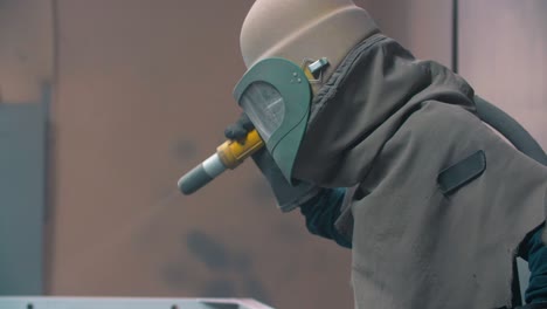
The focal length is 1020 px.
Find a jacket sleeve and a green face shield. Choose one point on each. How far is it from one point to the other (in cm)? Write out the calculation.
Jacket sleeve: at (325, 214), depth: about 223.0 cm
Green face shield: at (277, 107), depth: about 193.3 cm
Offset in the image plane: about 24.6 cm
Depth offset = 223.0 - 193.3 = 29.7 cm
Distance = sqrt(offset in the image plane^2 + depth offset^2) = sqrt(24.6^2 + 29.7^2) = 38.6 cm
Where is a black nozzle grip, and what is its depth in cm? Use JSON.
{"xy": [194, 180], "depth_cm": 223.8}
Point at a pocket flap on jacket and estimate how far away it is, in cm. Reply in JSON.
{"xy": [462, 172], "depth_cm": 173.5}
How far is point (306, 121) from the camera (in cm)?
185.1
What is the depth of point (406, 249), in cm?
173.8
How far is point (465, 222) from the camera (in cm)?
171.9
